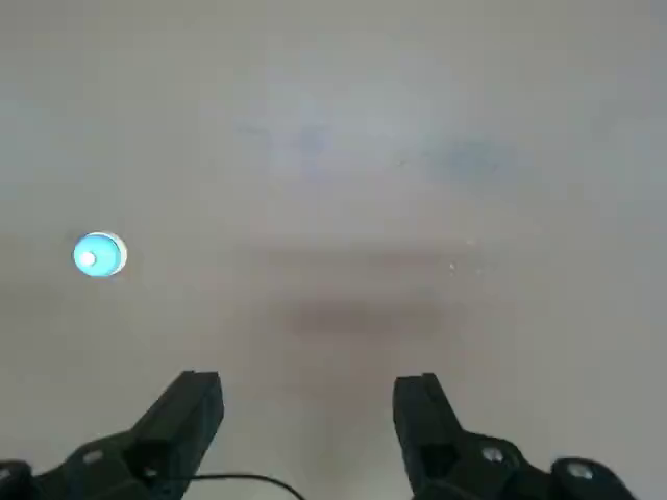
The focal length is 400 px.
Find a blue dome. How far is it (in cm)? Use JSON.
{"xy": [98, 254], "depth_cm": 54.1}
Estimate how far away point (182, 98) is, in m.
0.53
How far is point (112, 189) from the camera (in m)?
0.55
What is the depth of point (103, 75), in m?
0.53
